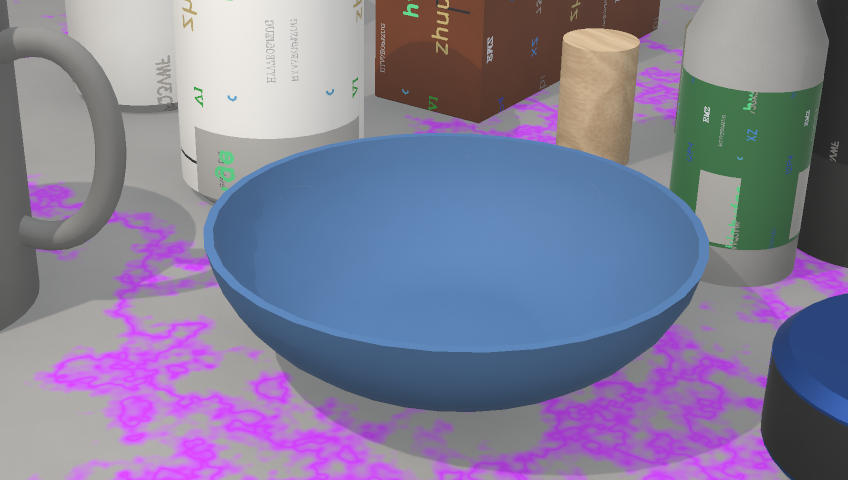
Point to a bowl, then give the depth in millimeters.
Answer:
(455, 266), 488 millimeters

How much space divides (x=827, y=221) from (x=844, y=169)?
0.073 ft

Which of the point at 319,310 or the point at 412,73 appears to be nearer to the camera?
the point at 319,310

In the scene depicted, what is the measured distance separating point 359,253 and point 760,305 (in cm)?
14.3

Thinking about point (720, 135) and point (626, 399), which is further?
point (720, 135)

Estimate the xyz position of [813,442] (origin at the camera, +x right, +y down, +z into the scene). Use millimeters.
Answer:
(105, 55, 367)

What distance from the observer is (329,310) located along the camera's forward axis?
0.459 meters

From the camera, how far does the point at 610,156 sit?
1.916ft

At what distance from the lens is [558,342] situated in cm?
36.5

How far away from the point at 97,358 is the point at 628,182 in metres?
0.189

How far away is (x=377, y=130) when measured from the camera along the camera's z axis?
0.624 metres

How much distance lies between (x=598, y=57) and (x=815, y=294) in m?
0.140

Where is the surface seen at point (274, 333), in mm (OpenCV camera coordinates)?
(-42, 26, 383)

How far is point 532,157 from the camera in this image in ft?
1.622

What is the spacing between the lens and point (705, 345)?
1.487 ft

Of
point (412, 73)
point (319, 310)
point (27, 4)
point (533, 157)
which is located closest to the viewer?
point (319, 310)

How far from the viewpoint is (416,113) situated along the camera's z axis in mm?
645

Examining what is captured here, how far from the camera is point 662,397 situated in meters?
0.424
